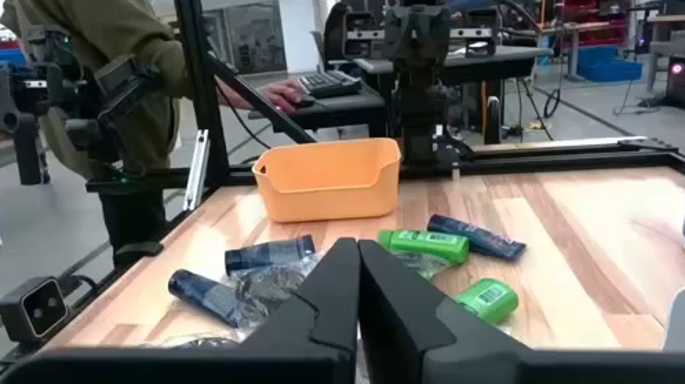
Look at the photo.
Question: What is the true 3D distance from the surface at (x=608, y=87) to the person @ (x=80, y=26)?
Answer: Best guess: 5.727 m.

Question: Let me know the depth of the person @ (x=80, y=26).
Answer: 0.792 m or so.

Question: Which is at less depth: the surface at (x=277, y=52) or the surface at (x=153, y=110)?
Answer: The surface at (x=153, y=110), by the look of it.

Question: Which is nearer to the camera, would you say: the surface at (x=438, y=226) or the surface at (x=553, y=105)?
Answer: The surface at (x=438, y=226), it seems.

